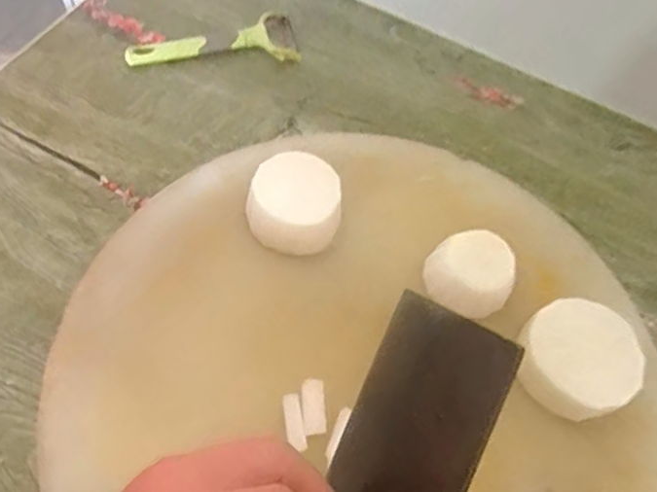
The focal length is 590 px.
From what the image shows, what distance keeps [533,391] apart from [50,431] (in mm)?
307

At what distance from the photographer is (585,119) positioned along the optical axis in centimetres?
56.0

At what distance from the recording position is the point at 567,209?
0.51m

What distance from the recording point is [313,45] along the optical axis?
0.57m

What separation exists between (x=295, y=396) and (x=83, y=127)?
0.30 m

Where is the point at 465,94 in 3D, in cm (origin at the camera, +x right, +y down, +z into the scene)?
(12.8, -14.2, 56.0)

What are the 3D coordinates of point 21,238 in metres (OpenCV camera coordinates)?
(-0.242, -0.006, 0.448)

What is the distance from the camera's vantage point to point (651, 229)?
0.50m

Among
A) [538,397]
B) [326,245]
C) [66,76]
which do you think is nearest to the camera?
[538,397]

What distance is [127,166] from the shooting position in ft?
1.60

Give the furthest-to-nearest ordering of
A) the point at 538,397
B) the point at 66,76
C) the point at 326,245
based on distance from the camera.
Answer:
1. the point at 66,76
2. the point at 326,245
3. the point at 538,397

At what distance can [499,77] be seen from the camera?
575mm

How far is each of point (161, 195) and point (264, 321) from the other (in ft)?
0.42

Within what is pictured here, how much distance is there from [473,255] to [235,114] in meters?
0.25

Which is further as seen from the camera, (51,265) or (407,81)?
(407,81)

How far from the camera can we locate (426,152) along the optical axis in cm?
49.1

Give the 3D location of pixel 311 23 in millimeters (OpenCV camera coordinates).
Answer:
(-17, -222, 586)

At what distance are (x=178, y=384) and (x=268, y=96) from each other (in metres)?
0.28

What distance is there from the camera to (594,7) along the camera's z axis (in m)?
0.55

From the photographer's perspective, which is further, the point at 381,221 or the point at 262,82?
the point at 262,82

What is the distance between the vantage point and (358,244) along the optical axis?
1.450 feet

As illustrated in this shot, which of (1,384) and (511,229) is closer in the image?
(1,384)

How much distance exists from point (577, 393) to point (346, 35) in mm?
392
